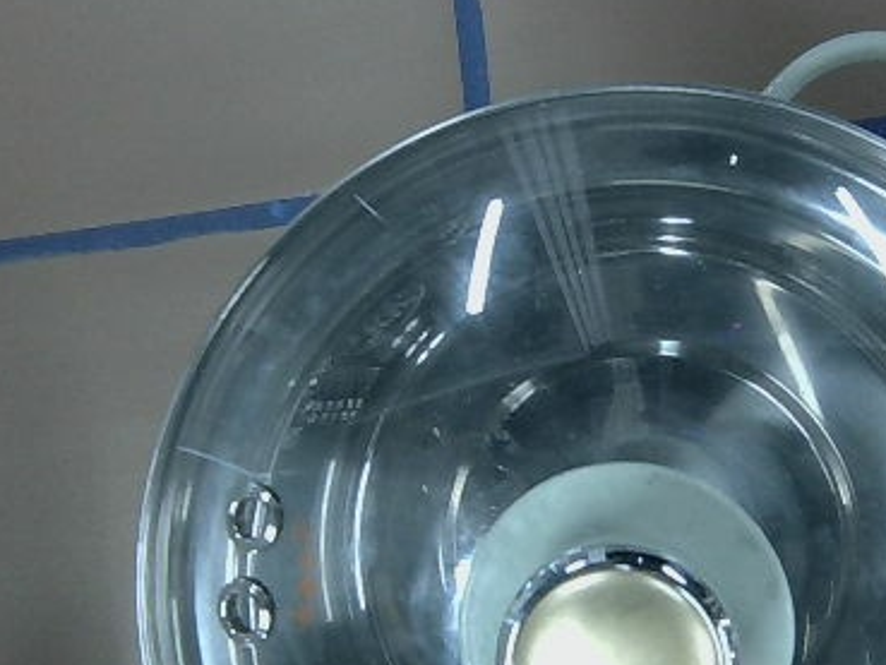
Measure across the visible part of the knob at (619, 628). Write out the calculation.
Actual size ≈ 6.6 cm
Edge pixels: (462, 628), (793, 628)
Apparent size = 793 - 462 = 331 px
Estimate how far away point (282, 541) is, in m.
0.289
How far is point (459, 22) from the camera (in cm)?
40.6
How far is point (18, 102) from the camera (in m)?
0.419
